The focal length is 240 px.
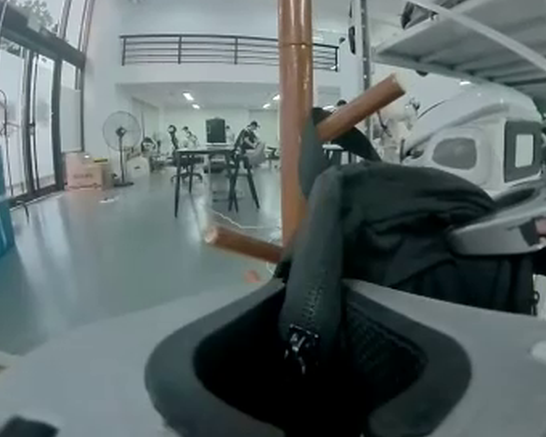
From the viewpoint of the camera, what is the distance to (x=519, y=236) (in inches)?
5.11

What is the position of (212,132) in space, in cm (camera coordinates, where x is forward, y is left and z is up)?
(416.8, 111.7, 151.6)

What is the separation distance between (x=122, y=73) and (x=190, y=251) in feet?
16.964

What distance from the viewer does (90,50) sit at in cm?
367.7

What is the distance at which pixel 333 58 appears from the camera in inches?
201.56

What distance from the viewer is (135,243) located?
210.6 centimetres

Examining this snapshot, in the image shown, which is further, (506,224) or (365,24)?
(365,24)

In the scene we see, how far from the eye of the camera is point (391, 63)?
65.5 cm

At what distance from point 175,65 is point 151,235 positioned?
4.684 m

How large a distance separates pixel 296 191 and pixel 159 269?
5.855 ft

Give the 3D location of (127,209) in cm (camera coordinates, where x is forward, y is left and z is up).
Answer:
(300.6, 189.2, 5.4)

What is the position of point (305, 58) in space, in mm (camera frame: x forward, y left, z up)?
(183, -27, 140)

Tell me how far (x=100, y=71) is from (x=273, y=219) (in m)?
5.024

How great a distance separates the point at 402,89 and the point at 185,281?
1.683 meters

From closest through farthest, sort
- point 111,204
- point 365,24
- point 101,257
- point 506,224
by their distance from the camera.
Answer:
point 506,224
point 365,24
point 101,257
point 111,204

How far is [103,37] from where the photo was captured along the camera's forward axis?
3.879 metres

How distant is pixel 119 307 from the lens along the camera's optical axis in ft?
4.382

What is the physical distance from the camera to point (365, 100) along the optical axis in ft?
0.465

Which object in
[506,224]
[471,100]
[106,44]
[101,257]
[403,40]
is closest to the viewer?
[506,224]

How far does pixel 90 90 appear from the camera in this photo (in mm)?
3983

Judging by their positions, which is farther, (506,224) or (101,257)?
(101,257)

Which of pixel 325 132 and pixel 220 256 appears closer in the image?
pixel 325 132

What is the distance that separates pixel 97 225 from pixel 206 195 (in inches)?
60.14
